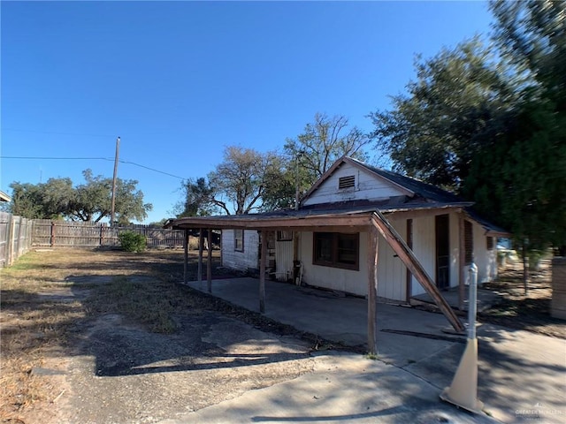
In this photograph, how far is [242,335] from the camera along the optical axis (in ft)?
17.9

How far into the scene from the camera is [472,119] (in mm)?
9203

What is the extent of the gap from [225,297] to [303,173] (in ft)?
55.3

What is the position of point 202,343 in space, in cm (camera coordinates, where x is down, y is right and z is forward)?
(206, -127, 502)

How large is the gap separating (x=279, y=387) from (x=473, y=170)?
8.10 meters

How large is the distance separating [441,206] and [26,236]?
20211 millimetres

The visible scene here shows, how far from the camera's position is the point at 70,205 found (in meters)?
34.7

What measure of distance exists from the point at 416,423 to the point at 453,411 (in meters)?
0.49

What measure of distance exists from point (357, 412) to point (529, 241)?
6.80 metres

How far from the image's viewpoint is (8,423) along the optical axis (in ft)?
9.04

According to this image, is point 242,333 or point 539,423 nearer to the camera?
point 539,423

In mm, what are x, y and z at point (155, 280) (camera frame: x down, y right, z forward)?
(2395, -4466, 11203)

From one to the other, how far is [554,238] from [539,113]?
275 centimetres

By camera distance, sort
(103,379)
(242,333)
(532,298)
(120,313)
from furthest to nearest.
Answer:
(532,298) > (120,313) > (242,333) > (103,379)

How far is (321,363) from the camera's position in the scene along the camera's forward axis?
167 inches

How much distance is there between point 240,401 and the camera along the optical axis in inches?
127

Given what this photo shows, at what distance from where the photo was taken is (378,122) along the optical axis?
1355cm

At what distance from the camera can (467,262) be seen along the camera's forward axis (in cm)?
992

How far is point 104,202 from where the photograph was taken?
34844mm

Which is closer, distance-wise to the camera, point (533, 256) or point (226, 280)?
point (533, 256)

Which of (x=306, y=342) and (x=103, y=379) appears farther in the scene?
(x=306, y=342)

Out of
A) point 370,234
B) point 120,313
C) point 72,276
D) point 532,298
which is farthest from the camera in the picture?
point 72,276

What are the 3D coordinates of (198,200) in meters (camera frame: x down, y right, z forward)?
(-1.01, -7.13, 27.05)
